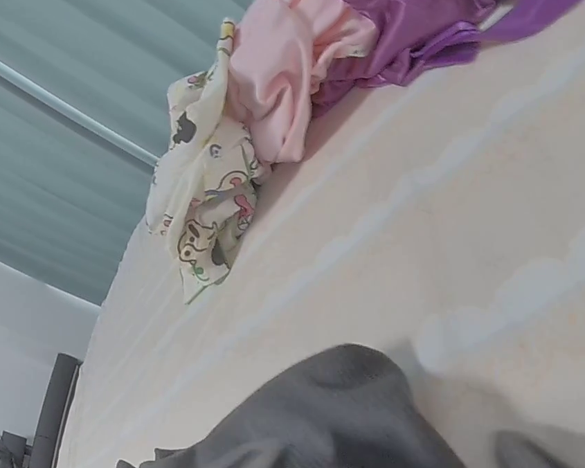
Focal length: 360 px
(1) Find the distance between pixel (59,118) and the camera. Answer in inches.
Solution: 65.0
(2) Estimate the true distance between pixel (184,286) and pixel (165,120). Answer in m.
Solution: 1.506
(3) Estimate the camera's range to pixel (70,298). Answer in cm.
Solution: 261.8
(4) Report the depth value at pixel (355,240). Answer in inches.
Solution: 7.1
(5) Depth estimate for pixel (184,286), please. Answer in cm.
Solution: 38.8
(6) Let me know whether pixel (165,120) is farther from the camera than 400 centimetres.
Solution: No
